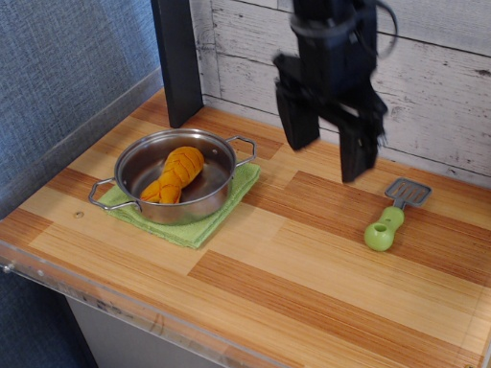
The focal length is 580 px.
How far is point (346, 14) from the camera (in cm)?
35.4
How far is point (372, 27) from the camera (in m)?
0.37
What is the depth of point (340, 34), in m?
0.35
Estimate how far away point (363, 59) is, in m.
0.38
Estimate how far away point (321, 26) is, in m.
0.35
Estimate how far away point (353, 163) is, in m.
0.39
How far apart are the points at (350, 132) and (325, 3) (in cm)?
8.1
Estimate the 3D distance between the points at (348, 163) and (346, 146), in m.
0.01
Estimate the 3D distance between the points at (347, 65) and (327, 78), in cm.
1.7
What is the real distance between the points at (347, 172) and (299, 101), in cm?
6.3
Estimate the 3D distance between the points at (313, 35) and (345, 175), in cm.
10.4
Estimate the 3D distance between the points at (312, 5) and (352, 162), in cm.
10.4
